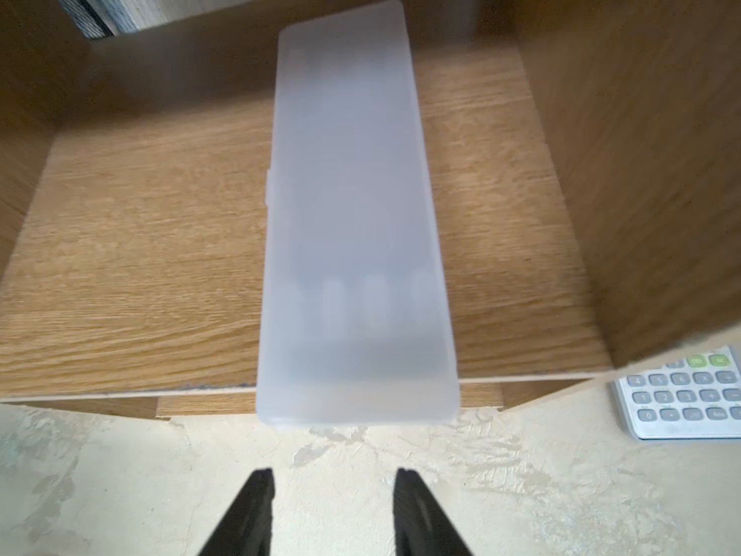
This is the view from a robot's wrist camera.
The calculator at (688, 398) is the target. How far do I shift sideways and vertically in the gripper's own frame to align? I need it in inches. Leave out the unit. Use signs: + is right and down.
(10.1, 3.2)
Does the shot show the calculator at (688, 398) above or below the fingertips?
above
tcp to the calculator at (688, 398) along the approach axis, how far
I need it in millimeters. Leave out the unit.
130
